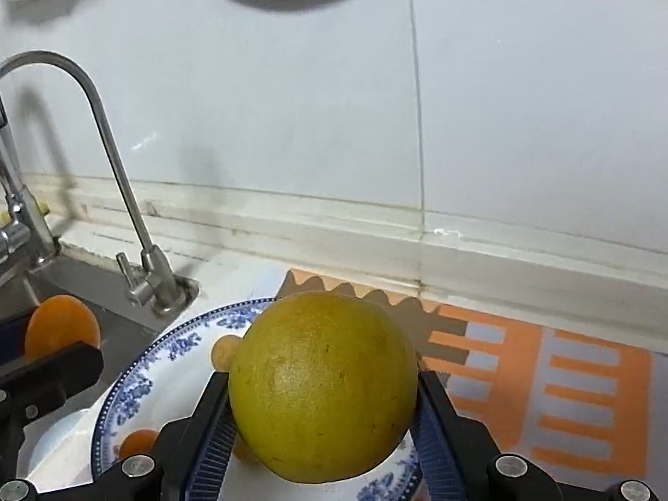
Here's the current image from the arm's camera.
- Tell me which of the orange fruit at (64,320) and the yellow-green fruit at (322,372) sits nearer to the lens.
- The yellow-green fruit
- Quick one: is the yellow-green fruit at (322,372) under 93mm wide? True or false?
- True
